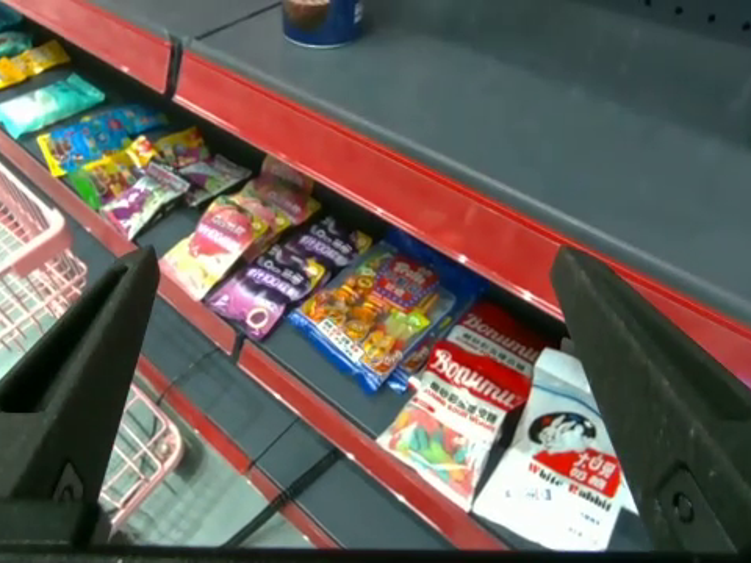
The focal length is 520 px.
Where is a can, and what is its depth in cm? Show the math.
Location: (323, 25)
Edges: (283, 24), (360, 24)
Apparent size = 360 − 283 = 77 px
Actual size ≈ 5.9 cm
Depth = focal length × actual size ÷ apparent size = 520 × 5.9 ÷ 77 = 39.8 cm
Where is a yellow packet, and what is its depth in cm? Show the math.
Location: (41, 57)
Edges: (19, 67), (63, 49)
Apparent size = √((63 − 19)² + (67 − 49)²) = 48 px
Actual size ≈ 11.0 cm
Depth = focal length × actual size ÷ apparent size = 520 × 11.0 ÷ 48 = 119.2 cm
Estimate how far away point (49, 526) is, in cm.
6.3
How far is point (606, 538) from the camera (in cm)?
53.8
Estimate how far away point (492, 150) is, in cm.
32.5
